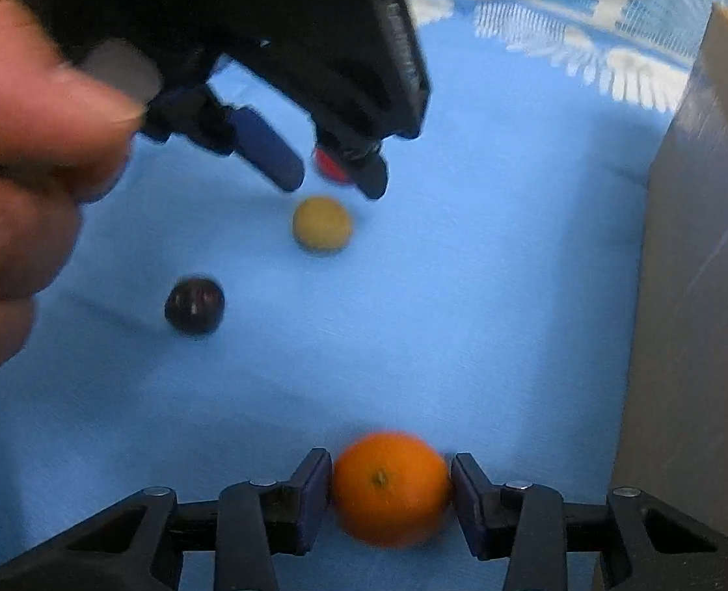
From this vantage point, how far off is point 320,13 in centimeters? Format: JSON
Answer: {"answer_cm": 9.3}
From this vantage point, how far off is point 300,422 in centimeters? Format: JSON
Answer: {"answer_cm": 18.8}
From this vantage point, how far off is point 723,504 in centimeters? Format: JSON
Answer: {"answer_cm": 8.6}
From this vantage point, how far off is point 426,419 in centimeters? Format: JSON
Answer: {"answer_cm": 18.9}
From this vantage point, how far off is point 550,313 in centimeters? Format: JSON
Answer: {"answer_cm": 22.3}
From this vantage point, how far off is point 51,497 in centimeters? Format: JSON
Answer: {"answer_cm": 16.4}
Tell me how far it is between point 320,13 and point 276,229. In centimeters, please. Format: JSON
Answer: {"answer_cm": 16.8}
